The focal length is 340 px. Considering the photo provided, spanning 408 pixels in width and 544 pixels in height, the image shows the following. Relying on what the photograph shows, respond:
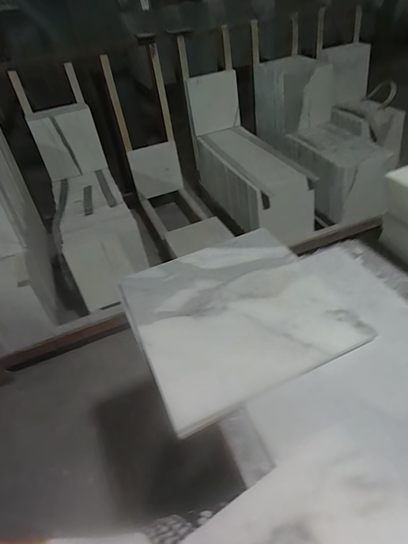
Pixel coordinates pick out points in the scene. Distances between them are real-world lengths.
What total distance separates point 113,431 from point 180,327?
0.923 metres

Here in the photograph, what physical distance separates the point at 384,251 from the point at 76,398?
1215 millimetres

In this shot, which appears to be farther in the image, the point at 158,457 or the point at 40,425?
the point at 40,425

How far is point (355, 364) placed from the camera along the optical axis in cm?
45.0

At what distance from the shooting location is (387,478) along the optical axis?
0.349 meters

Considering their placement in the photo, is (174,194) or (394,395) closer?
(394,395)

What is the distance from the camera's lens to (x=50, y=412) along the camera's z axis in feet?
4.296

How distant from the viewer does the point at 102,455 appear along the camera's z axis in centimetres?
119.8

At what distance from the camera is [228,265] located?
0.610 metres

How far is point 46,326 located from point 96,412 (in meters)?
0.385

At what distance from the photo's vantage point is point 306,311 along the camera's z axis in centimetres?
50.7

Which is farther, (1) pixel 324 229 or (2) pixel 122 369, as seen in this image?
(1) pixel 324 229

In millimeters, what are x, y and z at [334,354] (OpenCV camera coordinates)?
(175, 111, 459)

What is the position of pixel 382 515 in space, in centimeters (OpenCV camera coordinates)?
(17.2, 23.5, 32.9)

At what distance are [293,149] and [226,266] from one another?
137.0cm

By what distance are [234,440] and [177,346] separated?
147mm

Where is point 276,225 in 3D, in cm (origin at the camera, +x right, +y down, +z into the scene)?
(36.1, -23.2, 169.2)

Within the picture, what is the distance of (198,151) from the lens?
1960 millimetres

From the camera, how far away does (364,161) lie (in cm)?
156.0

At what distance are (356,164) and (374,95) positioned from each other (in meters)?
0.785

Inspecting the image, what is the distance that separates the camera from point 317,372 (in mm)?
447

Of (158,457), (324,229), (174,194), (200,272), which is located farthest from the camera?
(174,194)

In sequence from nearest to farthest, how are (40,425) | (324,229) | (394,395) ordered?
1. (394,395)
2. (40,425)
3. (324,229)
